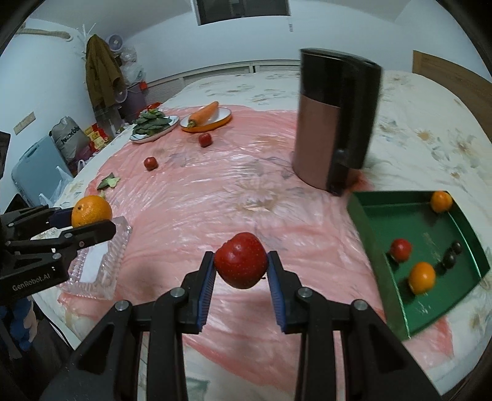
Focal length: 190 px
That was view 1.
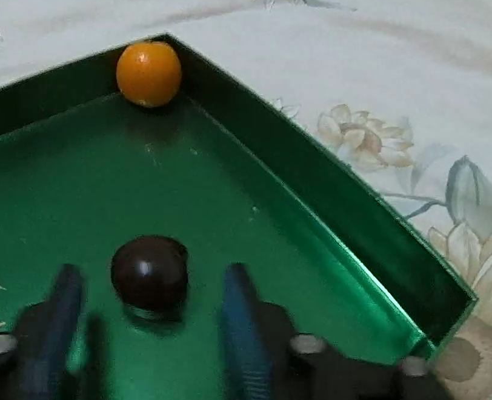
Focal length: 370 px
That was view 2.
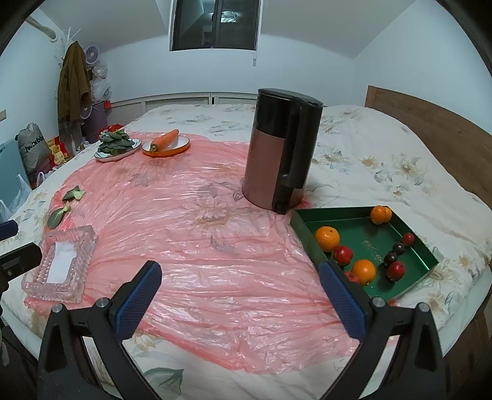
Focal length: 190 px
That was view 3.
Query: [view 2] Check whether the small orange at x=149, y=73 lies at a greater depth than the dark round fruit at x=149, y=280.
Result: yes
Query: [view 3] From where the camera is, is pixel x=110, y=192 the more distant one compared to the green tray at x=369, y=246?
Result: yes
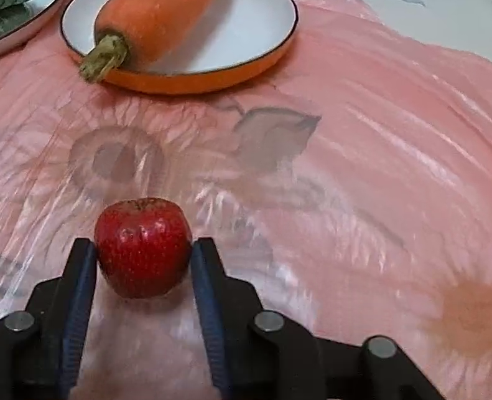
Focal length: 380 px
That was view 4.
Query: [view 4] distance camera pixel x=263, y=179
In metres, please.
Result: 0.186 m
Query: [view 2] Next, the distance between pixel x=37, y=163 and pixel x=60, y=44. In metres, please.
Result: 0.118 m
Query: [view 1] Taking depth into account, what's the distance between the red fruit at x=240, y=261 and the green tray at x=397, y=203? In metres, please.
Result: 0.322 m
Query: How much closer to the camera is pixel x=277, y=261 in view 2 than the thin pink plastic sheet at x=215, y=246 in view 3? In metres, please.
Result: 0.126 m
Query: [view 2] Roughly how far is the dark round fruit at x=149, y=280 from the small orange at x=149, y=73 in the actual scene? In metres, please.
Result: 0.120 m
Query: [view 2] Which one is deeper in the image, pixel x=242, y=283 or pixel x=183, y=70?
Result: pixel x=183, y=70
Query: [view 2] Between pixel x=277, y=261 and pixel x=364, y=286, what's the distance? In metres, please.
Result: 0.040 m
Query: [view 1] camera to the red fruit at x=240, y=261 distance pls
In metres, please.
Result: 0.098 m
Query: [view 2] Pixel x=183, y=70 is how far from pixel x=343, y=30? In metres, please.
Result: 0.142 m
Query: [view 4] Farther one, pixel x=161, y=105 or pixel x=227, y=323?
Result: pixel x=161, y=105
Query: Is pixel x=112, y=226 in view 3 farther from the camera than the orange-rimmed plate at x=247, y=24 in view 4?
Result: yes
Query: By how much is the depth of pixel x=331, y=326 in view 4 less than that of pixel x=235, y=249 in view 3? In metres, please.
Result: 0.131 m
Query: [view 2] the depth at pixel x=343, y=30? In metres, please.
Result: 0.269 m
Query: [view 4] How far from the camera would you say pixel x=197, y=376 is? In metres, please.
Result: 0.134 m
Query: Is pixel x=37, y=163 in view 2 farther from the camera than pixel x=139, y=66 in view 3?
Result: no
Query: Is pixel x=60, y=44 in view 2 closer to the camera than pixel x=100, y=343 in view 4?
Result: no
